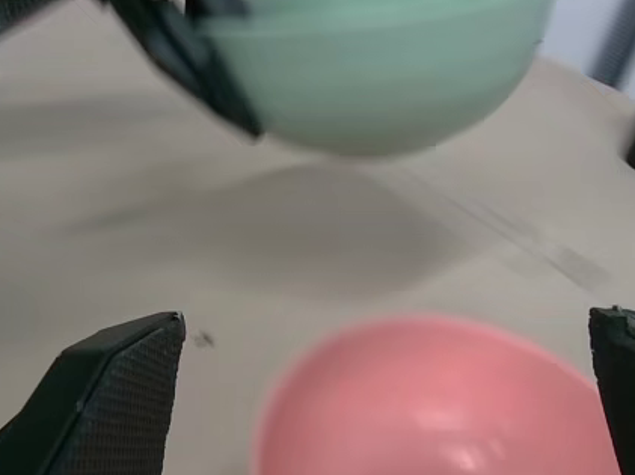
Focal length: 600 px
1. what is distance of the surface at column 500, row 248 to the camera
0.365 metres
2. I need the actual distance from the surface at column 500, row 248 to the surface at column 474, row 300, not the on-screen one.
0.060 metres
3. please estimate depth for the surface at column 246, row 97
0.236 metres
4. Need the camera-distance difference: the surface at column 496, row 86 minus the surface at column 159, row 321.
0.134 metres
5. Tell me the distance between the camera and the surface at column 629, row 193.
0.462 metres
6. Does the surface at column 474, row 300 appear deeper in the image than the surface at column 570, row 383? Reply YES or NO.
YES
7. What's the spatial distance between the surface at column 496, row 86 and the surface at column 629, row 193?
0.292 metres
8. Determine the distance from the surface at column 159, row 321 to the surface at column 570, row 383.
0.170 metres
